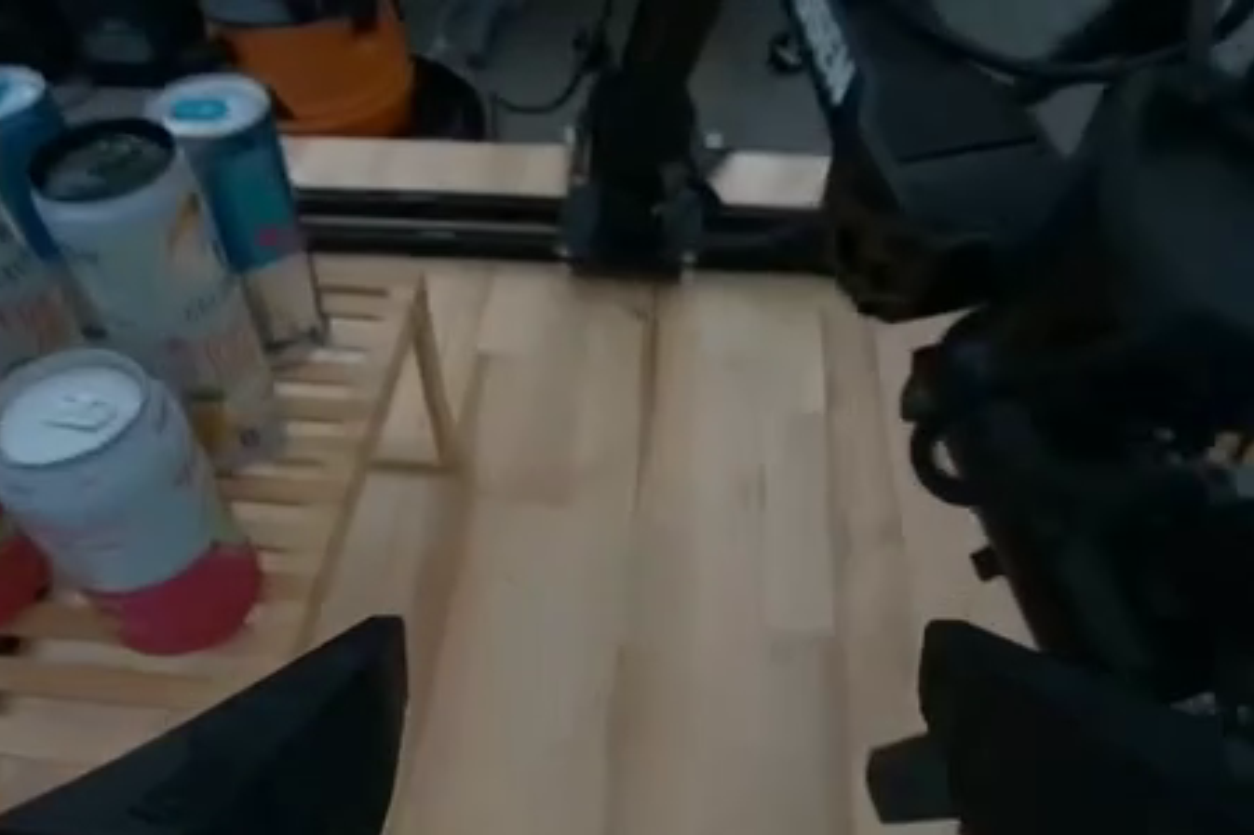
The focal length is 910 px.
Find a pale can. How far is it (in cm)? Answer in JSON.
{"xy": [213, 107], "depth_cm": 39.8}
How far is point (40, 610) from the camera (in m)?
0.40
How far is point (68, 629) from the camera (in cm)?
39.0
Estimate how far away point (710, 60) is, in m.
2.77
